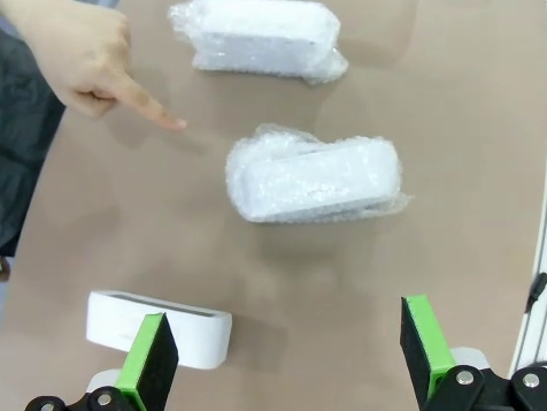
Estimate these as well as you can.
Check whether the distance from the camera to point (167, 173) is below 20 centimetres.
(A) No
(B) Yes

A

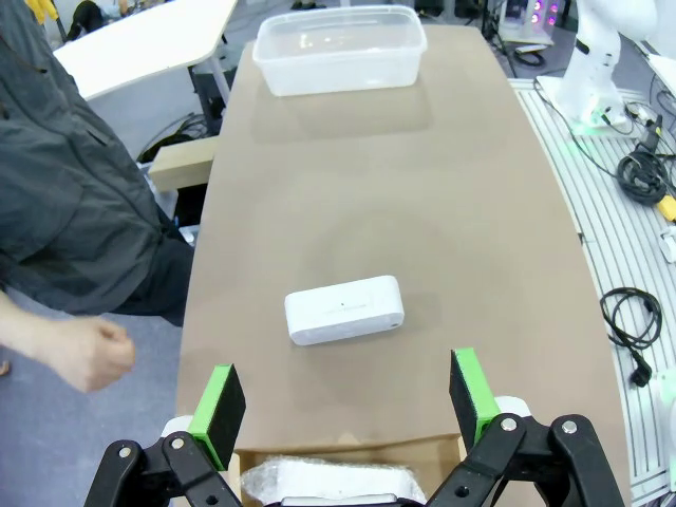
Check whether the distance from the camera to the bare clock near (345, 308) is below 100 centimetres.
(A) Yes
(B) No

A

